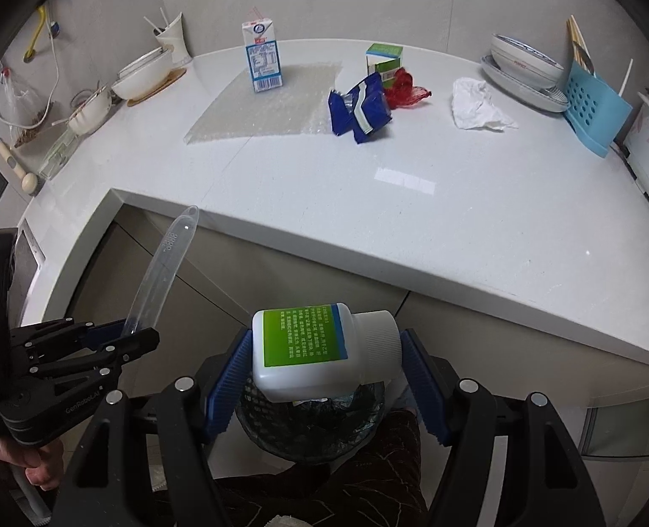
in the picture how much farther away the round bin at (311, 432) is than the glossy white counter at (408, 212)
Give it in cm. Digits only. 28.3
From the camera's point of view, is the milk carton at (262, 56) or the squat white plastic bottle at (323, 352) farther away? milk carton
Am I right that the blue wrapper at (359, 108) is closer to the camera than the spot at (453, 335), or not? yep
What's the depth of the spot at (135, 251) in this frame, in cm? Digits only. 37.4
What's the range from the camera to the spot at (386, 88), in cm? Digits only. 28.4
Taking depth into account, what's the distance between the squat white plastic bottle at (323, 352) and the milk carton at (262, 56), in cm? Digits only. 36.2
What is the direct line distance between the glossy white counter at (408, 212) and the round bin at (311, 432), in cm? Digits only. 50.3
